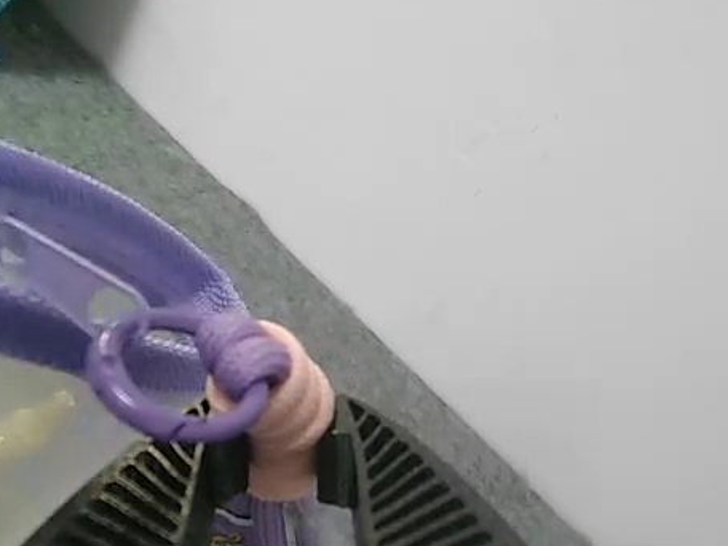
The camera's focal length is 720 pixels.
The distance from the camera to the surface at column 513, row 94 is 0.433m.
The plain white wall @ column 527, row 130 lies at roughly 0.435m from the camera.
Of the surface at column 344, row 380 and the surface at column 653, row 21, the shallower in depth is the surface at column 653, row 21.
